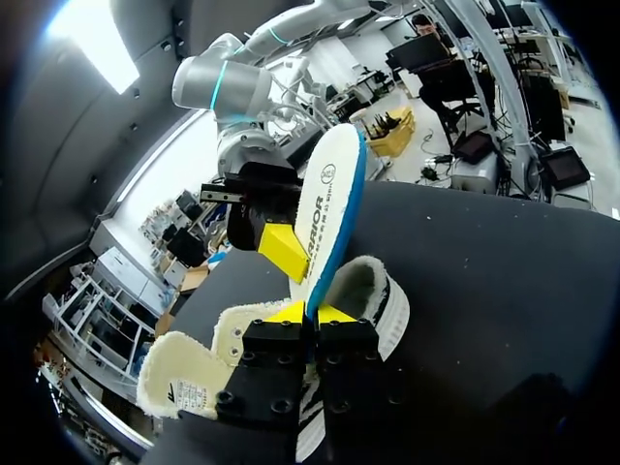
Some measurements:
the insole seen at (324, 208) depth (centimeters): 10.8
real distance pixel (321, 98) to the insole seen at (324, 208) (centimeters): 175.6
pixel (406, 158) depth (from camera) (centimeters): 183.5
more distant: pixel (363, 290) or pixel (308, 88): pixel (308, 88)
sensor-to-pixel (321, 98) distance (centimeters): 148.9
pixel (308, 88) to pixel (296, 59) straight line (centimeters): 36.6
